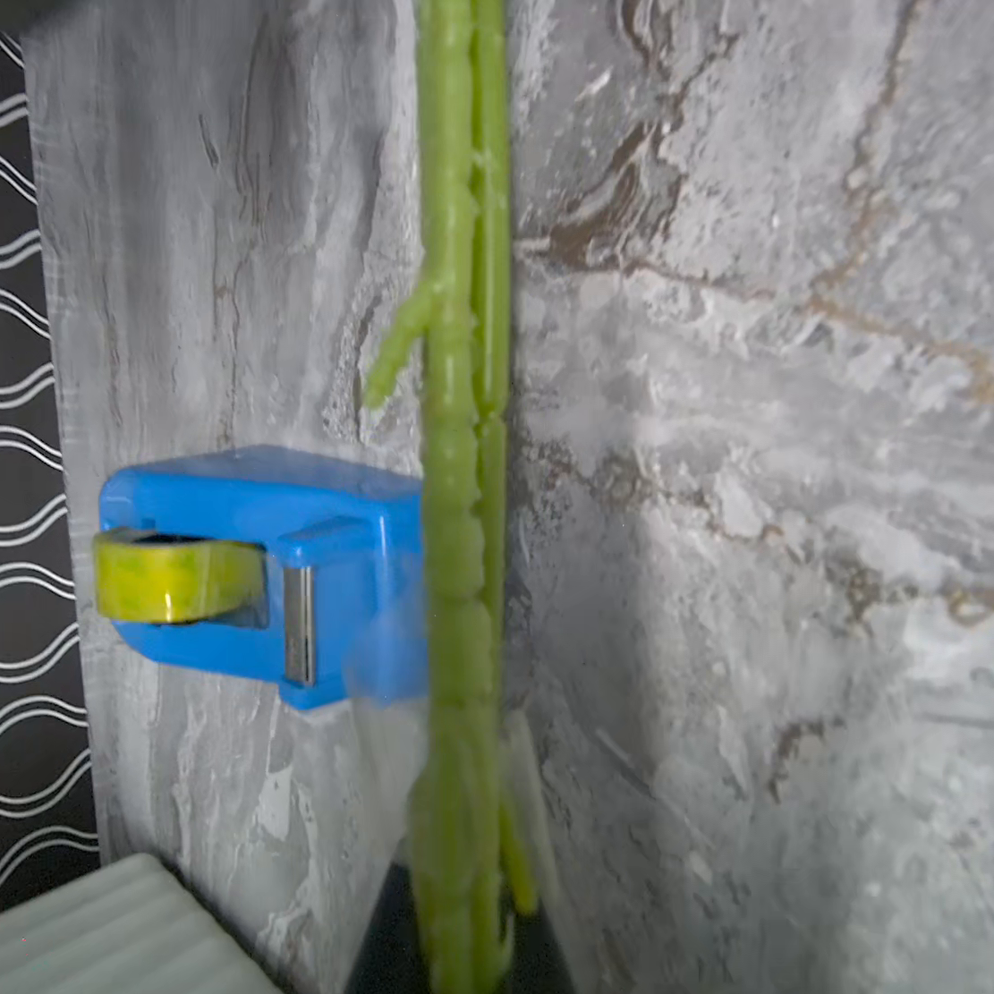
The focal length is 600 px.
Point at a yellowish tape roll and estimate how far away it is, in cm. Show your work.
Location: (165, 578)
Opposite edges: (96, 573), (263, 581)
Size in pixels = √((263 − 96)² + (581 − 573)²) = 167 px
Physical size ≈ 4.0 cm
Depth = focal length × physical size / size in pixels = 600 × 4.0 / 167 = 14.4 cm
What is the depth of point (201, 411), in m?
0.232
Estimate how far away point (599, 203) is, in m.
0.116
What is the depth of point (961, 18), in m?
0.080
